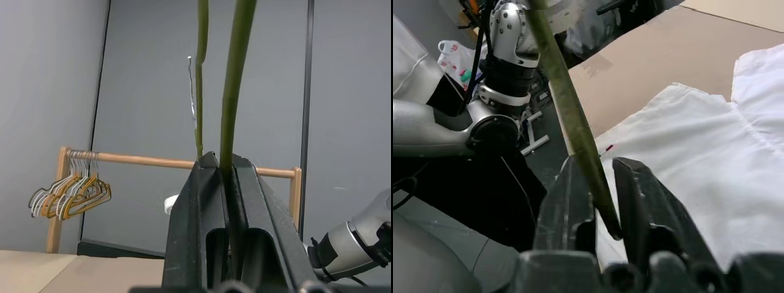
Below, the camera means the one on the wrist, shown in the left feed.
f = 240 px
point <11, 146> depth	838 millimetres
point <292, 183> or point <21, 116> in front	Point <292, 183>
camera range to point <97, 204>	777 millimetres
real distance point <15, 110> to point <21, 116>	33 millimetres
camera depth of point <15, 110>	845 millimetres
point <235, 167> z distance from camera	78 millimetres
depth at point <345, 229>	359 millimetres
